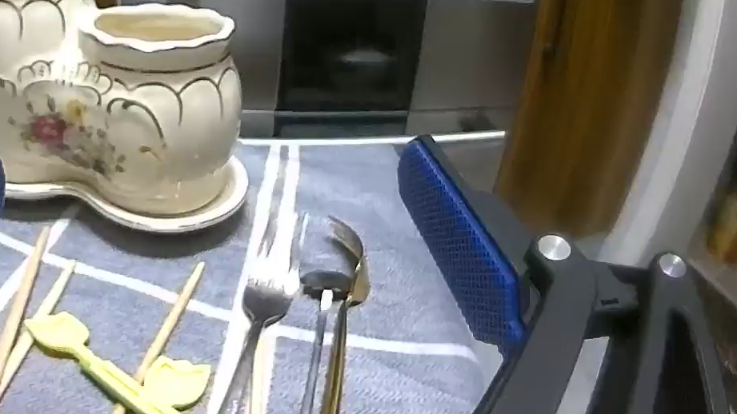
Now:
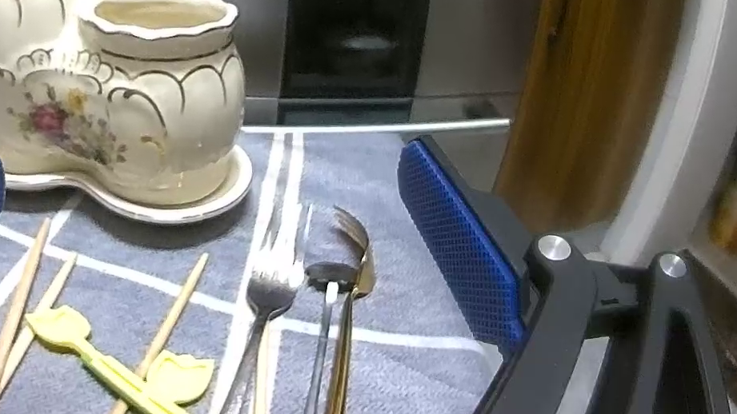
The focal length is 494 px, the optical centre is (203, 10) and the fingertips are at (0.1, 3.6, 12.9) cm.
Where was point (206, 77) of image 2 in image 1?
[203, 90]
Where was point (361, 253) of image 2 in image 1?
[355, 262]
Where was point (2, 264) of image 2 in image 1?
[2, 271]
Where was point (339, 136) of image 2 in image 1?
[335, 149]
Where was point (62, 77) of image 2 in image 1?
[61, 89]
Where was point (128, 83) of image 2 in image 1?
[127, 94]
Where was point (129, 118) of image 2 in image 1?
[127, 129]
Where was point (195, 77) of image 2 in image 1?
[193, 89]
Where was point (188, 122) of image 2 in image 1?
[185, 134]
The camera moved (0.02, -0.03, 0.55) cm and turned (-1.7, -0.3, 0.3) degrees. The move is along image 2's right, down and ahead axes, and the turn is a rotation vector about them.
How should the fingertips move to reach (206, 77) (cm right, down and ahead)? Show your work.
Match in image 1: (203, 90)
Lens distortion: small
Without the rotation = (203, 90) rotated by (1.7, 0.3, -0.3) degrees = (206, 75)
Parallax in y = 75 - 77 = -2 px, too small to triangulate
Depth by eye: about 23.0 cm
Right of the camera = (x - centre x) * depth / focal length = (206 - 203) * 23.0 / 494 = 0.1 cm
Down from the camera = (y - centre y) * depth / focal length = (77 - 10) * 23.0 / 494 = 3.1 cm
From the fingertips = (right, down, depth) - fingertips = (0.1, 3.1, 23.0) - (0.1, 3.6, 12.9) = (0.0, -0.5, 10.1) cm
Between the fingers? no
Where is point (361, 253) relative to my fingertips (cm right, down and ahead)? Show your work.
Match in image 1: (355, 262)
Lens distortion: too large to triangulate
Depth by eye: about 23.2 cm
Right of the camera: about 8.4 cm
Down from the camera: about 13.1 cm
From the fingertips = (right, down, depth) - fingertips = (8.4, 13.1, 23.2) - (0.1, 3.6, 12.9) = (8.3, 9.5, 10.3) cm
Between the fingers? no
